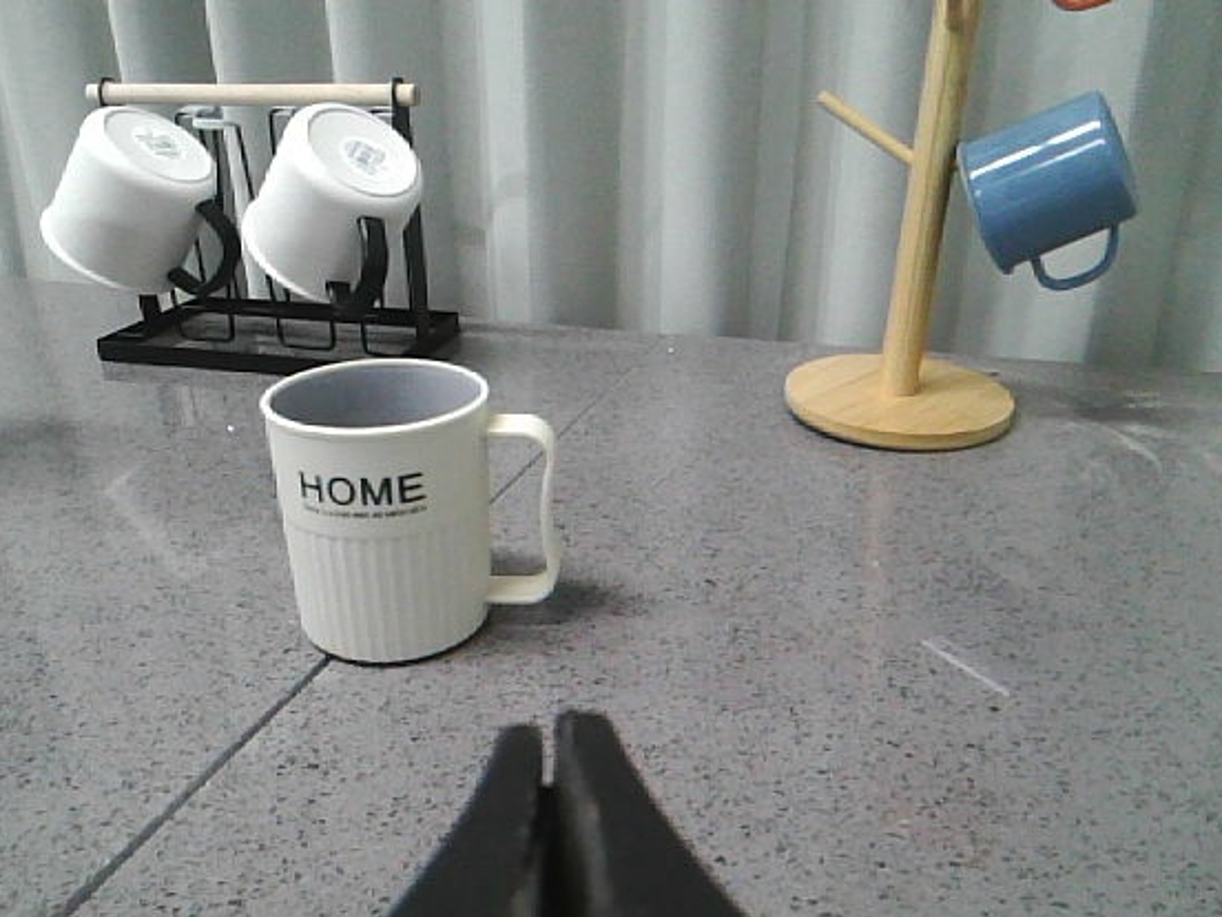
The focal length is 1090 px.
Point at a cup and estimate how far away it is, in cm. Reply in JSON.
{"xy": [375, 437], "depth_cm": 36.7}
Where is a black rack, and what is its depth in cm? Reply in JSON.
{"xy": [282, 333], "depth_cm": 80.9}
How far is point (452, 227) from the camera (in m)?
0.836
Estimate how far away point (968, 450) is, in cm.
58.3
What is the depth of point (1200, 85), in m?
0.664
